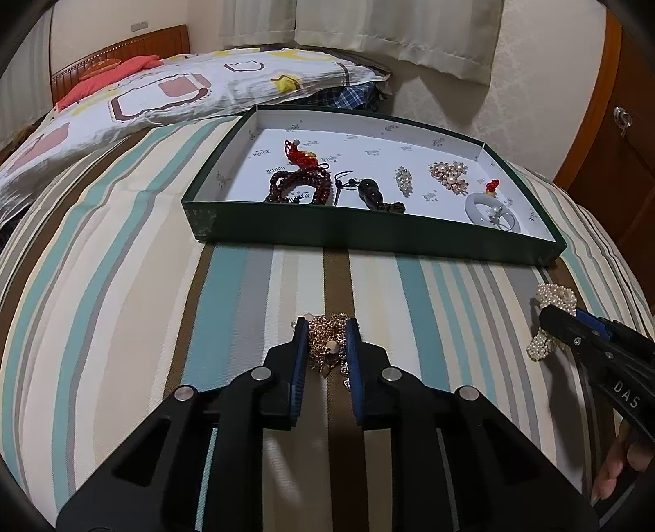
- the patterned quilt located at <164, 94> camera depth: 398 millimeters
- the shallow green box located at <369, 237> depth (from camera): 159 millimeters
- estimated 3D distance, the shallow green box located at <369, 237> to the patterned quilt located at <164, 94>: 610 millimeters
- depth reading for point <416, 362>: 123 millimeters
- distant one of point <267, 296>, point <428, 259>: Point <428, 259>
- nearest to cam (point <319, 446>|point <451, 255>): Point <319, 446>
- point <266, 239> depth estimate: 160 millimeters
